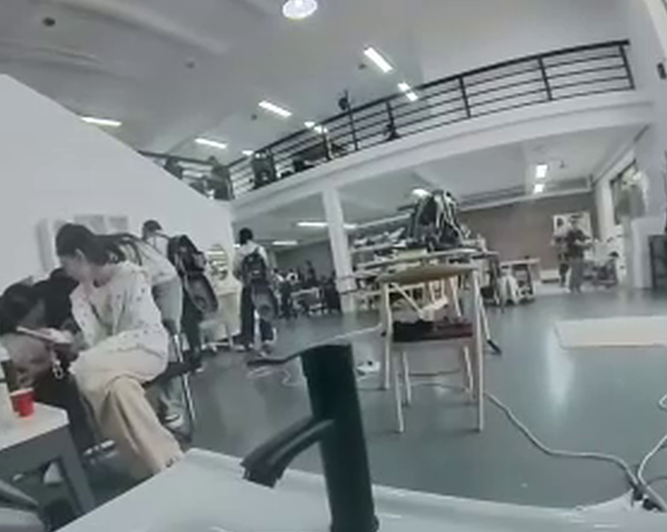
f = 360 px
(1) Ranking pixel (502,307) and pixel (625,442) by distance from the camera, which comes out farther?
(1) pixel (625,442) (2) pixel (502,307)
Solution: 2
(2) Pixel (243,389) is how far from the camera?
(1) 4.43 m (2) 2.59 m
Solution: 2
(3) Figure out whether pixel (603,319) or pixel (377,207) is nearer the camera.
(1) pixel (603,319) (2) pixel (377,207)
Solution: 1
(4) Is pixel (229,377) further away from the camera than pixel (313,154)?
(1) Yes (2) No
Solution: 2
